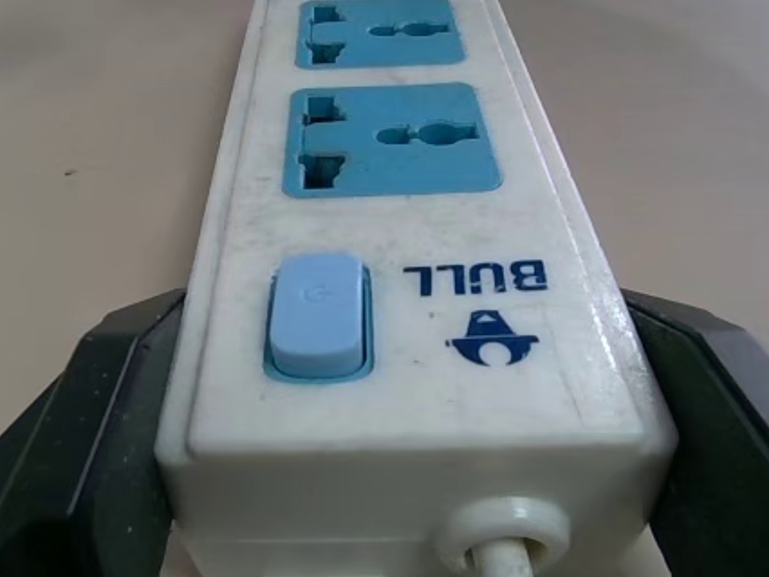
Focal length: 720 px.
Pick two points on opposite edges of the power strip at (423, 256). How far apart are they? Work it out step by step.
True size ≈ 6.0 cm
Edges: (181, 337), (582, 204)
Size in pixels = √((582 - 181)² + (337 - 204)²) = 422 px
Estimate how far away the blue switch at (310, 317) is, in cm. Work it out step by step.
True size ≈ 1.1 cm
Edges: (269, 317), (367, 317)
Size in pixels = 367 - 269 = 98 px
Distance from the camera = focal length × true size / size in pixels = 720 × 1.1 / 98 = 8.1 cm
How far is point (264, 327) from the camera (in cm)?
8.8
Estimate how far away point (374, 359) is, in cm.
8.3
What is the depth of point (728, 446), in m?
0.068
